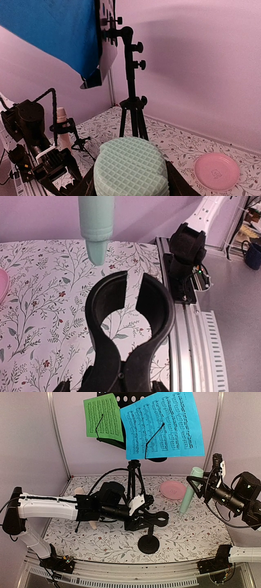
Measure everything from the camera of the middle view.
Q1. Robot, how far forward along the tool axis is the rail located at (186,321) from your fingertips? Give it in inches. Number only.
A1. 10.0

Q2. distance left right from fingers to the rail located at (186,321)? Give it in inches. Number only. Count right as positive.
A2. +6.9

